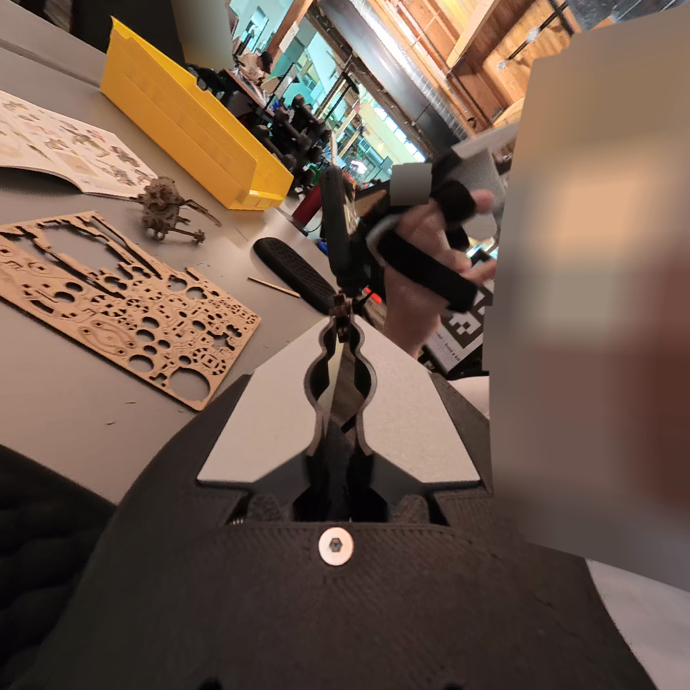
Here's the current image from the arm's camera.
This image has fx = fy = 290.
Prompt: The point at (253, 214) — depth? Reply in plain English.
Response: By my estimate, the point at (253, 214) is 24.3 inches from the camera.

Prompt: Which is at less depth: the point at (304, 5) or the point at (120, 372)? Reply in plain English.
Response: Of the point at (304, 5) and the point at (120, 372), the camera is closer to the point at (120, 372).

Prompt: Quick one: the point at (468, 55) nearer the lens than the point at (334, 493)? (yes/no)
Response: No.

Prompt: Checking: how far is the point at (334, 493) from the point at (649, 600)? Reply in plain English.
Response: The segment joining the point at (334, 493) and the point at (649, 600) has a length of 8.4 inches.

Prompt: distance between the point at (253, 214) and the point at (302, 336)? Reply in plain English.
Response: The estimated distance from the point at (302, 336) to the point at (253, 214) is 23.7 inches.

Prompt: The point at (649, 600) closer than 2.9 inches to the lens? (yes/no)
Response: No.

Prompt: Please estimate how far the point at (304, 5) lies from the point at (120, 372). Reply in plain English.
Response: The distance of the point at (304, 5) from the point at (120, 372) is about 276.4 inches.

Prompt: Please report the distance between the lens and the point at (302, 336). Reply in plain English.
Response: Measured from the camera, the point at (302, 336) is 4.5 inches away.

